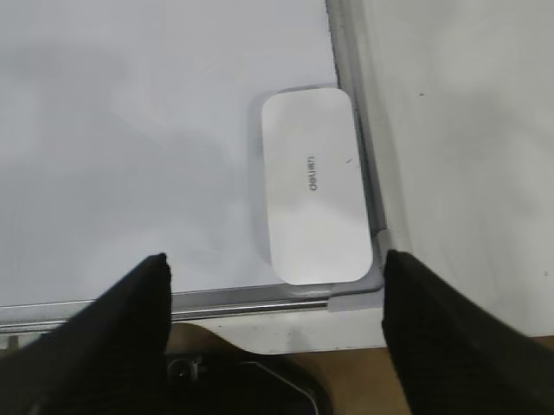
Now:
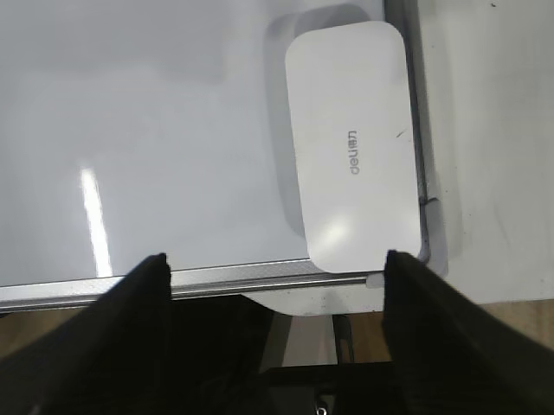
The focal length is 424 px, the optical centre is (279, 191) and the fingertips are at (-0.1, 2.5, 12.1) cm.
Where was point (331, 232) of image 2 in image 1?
[295, 248]
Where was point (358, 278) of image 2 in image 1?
[320, 302]
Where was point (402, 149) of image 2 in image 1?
[351, 173]
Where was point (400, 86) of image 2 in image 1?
[347, 123]
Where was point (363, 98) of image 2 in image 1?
[319, 131]
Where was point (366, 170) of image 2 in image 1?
[322, 189]
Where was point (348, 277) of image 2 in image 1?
[310, 301]
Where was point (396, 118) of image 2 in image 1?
[344, 148]
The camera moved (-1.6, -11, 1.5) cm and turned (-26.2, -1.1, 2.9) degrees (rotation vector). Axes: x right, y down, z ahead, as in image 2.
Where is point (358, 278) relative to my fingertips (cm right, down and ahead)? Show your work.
Same point in image 1: (320, 302)
Lens distortion: small
Corrected for the turn = (320, 302) rotated by (26.2, 1.1, -2.9) degrees = (328, 102)
Disparity in y = 102 − 278 = -176 px
Pixels from centre = 102 − 191 = -89 px
Depth = (focal length × move down − pixels from centre × move ahead) ÷ disparity = (424 × (-11) − (-89) × 1.5) ÷ (-176) = (-4664 − (-133.5)) ÷ (-176) = -4530.5 ÷ (-176) = 25.7 cm
Right of the camera = (x − centre x) × depth ÷ focal length = (358 − 279) × 25.7 ÷ 424 = 4.8 cm
Down from the camera = (y − centre y) × depth ÷ focal length = (278 − 191) × 25.7 ÷ 424 = 5.3 cm
Offset = (right, down, depth) − fingertips = (4.8, 5.3, 25.7) − (-0.1, 2.5, 12.1) = (4.9, 2.8, 13.6) cm
Between the fingers? no
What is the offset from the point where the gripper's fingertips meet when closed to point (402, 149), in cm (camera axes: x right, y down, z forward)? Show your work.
Same point in image 1: (351, 173)
Lens distortion: small
Corrected for the turn = (351, 173) rotated by (26.2, 1.1, -2.9) degrees = (364, -46)
Disparity in y = -46 − 149 = -195 px
Pixels from centre = -46 − 191 = -237 px
Depth = (focal length × move down − pixels from centre × move ahead) ÷ disparity = (424 × (-11) − (-237) × 1.5) ÷ (-195) = (-4664 − (-355.5)) ÷ (-195) = -4308.5 ÷ (-195) = 22.1 cm
Right of the camera = (x − centre x) × depth ÷ focal length = (402 − 279) × 22.1 ÷ 424 = 6.4 cm
Down from the camera = (y − centre y) × depth ÷ focal length = (149 − 191) × 22.1 ÷ 424 = -2.2 cm
Offset = (right, down, depth) − fingertips = (6.4, -2.2, 22.1) − (-0.1, 2.5, 12.1) = (6.5, -4.7, 10.0) cm
Between the fingers? no
